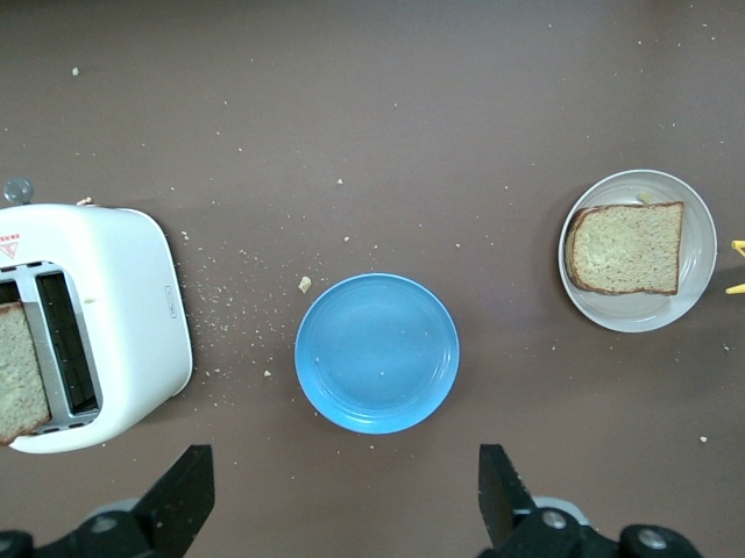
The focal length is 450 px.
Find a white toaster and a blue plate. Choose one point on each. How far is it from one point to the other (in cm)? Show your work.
White toaster: pixel (89, 270), depth ~ 38.4 cm
Blue plate: pixel (376, 348), depth ~ 55.9 cm
Difference in the image plane ~ 26.3 cm
Depth difference = 55.9 - 38.4 = 17.5 cm
Distance = sqrt(difference in the image plane**2 + depth difference**2) = sqrt(26.3**2 + 17.5**2) = 31.6 cm
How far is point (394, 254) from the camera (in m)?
0.555
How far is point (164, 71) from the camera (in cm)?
52.3
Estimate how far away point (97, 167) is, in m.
0.530
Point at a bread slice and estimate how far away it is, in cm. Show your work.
Location: (622, 250)
Opposite edges: (566, 246), (679, 248)
Span in the image = sqrt((679 - 566)**2 + (248 - 246)**2) = 113 px
Physical span ~ 14.2 cm
Depth = focal length * physical span / span in the image = 450 * 14.2 / 113 = 56.5 cm
